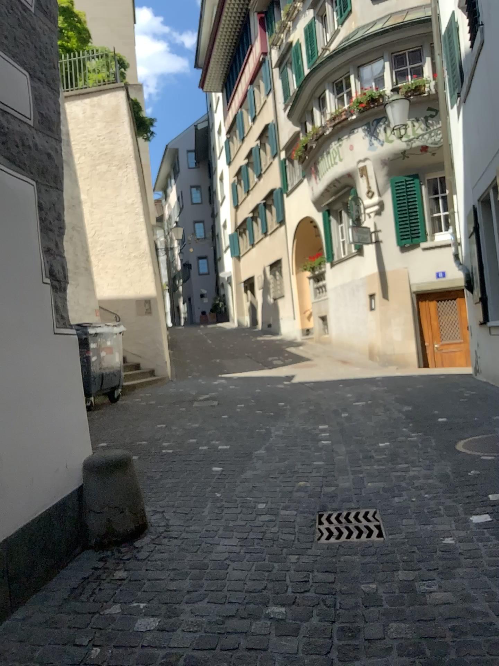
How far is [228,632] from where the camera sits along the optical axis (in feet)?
7.25

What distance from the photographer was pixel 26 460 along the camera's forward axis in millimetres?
2713

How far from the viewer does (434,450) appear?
459 centimetres

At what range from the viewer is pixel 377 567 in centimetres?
266

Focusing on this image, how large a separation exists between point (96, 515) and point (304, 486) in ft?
4.88

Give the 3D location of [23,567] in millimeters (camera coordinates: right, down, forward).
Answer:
(-1050, 1090, 2592)

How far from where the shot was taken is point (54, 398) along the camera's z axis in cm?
305

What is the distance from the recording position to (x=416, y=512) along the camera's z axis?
3326 mm

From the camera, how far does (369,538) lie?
118 inches

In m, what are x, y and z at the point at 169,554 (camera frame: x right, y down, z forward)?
(-0.43, 1.17, 2.95)

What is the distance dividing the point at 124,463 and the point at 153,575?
0.75m

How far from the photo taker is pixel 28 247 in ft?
9.51

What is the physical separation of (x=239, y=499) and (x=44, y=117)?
8.68ft

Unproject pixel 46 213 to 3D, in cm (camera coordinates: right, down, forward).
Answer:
(-114, -66, 314)

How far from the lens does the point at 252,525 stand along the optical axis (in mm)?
3285

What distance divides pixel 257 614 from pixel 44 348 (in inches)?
66.5

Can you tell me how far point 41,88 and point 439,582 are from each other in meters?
3.28
